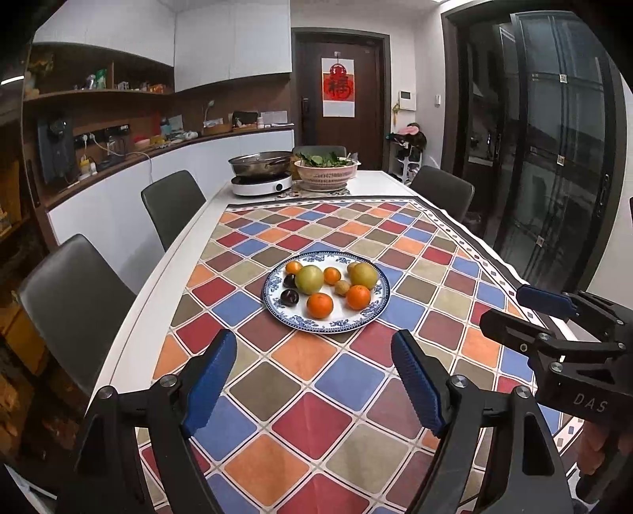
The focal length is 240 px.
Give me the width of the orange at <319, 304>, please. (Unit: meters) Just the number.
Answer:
0.040
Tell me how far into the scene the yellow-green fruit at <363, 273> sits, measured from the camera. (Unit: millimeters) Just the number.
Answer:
402
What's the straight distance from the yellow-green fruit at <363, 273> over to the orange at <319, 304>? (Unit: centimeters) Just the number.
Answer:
9.6
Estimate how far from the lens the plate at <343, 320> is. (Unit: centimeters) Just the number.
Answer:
36.0
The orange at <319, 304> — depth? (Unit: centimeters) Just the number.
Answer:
36.0
